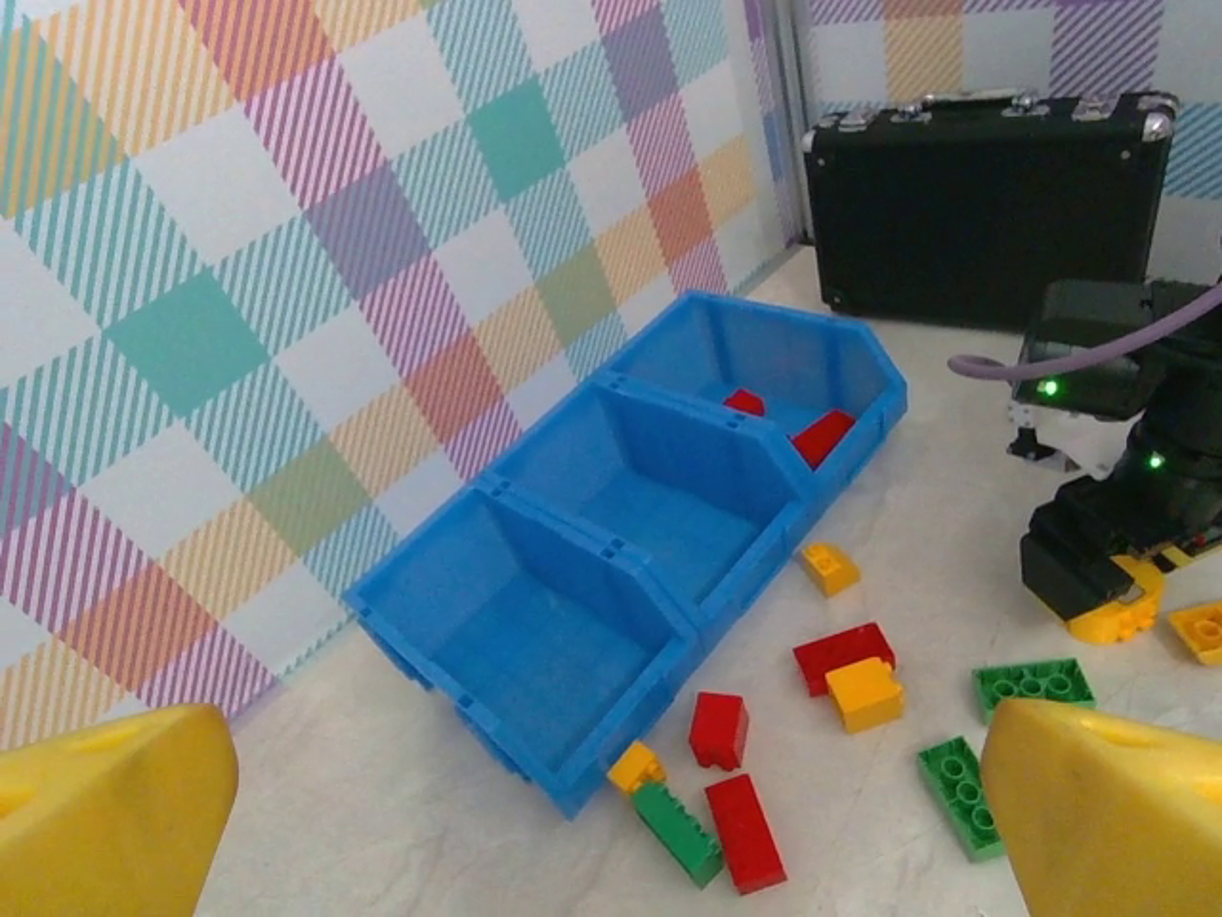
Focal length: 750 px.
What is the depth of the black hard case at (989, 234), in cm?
69.5
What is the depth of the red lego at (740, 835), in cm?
46.2
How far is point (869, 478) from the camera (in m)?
0.67
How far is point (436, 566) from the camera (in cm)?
65.1
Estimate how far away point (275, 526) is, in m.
0.68
